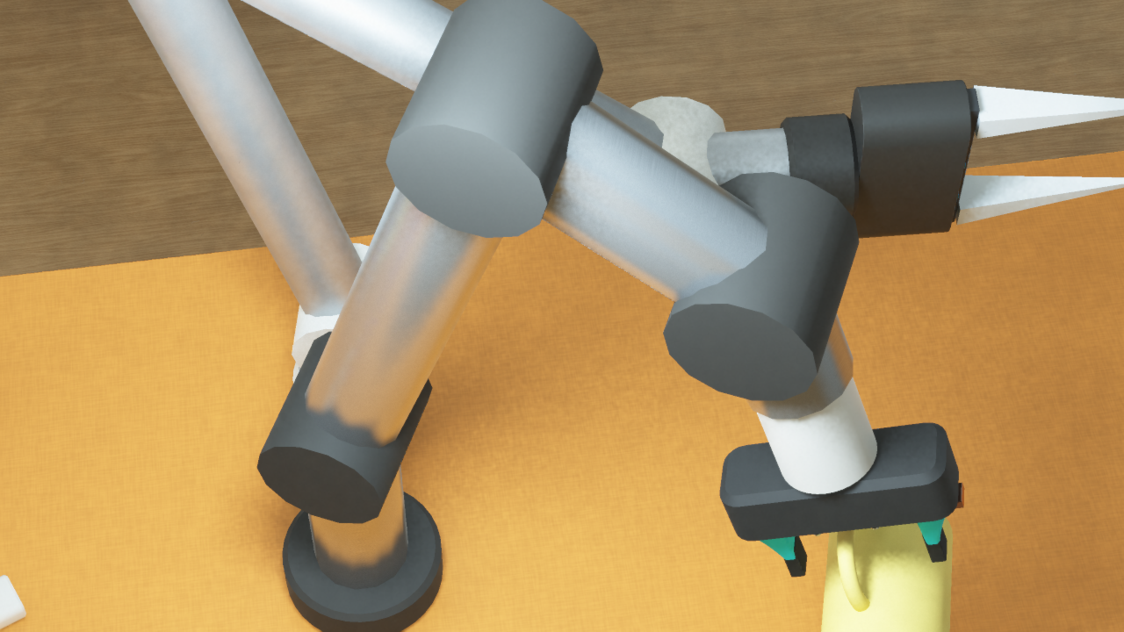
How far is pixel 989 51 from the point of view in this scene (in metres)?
2.68

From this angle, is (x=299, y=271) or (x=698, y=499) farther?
(x=698, y=499)

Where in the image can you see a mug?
[886, 582]

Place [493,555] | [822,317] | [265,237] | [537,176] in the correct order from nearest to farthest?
[537,176] → [822,317] → [265,237] → [493,555]

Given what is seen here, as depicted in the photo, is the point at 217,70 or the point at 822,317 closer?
the point at 822,317

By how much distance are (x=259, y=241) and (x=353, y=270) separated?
1.00 m

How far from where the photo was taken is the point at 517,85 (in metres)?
1.10

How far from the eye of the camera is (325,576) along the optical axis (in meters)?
1.55

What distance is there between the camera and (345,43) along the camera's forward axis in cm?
129.3

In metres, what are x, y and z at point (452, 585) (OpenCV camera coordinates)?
(-0.076, 0.187, 1.584)

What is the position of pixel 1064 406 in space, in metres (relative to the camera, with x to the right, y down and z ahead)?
(0.368, 0.067, 1.673)

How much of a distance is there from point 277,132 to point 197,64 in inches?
3.42

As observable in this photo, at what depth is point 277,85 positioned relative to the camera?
104.01 inches

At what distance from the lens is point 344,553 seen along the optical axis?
150.4 centimetres

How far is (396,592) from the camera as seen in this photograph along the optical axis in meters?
1.54

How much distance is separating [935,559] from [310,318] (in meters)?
0.47

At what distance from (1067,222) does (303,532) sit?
643mm

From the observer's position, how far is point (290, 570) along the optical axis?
155.1 centimetres
